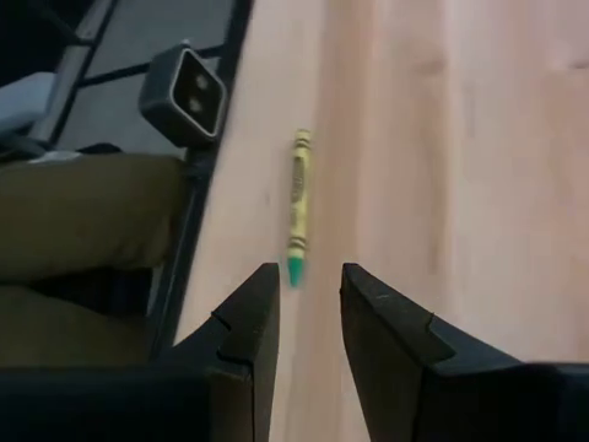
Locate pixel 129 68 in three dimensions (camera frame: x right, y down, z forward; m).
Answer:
(-0.858, -0.794, 2.027)

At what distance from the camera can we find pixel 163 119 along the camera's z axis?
230 millimetres

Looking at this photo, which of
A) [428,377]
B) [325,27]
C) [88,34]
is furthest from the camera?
[88,34]

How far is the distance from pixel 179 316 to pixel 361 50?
7.65 inches

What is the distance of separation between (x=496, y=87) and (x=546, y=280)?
10.1cm

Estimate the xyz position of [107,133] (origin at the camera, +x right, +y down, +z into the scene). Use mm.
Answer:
(-892, -418, 1859)

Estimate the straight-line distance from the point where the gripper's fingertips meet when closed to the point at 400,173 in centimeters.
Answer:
11.5

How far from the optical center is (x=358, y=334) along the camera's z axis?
0.089 meters

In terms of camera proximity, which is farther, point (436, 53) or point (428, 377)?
point (436, 53)

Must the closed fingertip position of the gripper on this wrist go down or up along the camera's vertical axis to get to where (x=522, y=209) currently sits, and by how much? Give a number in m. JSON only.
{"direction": "up", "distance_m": 0.023}

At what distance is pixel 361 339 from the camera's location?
0.087m

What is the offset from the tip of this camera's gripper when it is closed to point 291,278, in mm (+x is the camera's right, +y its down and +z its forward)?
(-8, 11, 95)

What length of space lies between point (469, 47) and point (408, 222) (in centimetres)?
10.9

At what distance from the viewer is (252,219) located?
0.229m

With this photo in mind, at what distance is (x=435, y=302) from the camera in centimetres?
17.5

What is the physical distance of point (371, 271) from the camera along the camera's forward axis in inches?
7.50

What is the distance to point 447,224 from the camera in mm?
186

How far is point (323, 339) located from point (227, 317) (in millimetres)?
122

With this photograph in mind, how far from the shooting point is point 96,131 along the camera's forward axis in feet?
6.234

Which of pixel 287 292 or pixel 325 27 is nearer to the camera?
pixel 287 292

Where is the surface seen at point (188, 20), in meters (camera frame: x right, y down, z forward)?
(-0.543, -1.026, 2.003)

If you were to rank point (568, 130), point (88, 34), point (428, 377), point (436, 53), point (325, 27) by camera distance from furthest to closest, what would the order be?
1. point (88, 34)
2. point (325, 27)
3. point (436, 53)
4. point (568, 130)
5. point (428, 377)

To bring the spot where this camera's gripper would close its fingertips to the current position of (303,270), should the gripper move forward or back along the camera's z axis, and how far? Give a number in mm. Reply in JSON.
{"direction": "forward", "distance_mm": 95}

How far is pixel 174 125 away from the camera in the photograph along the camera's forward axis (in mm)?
234

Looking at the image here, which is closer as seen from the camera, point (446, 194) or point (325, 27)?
point (446, 194)

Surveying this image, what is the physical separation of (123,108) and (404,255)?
2.000 m
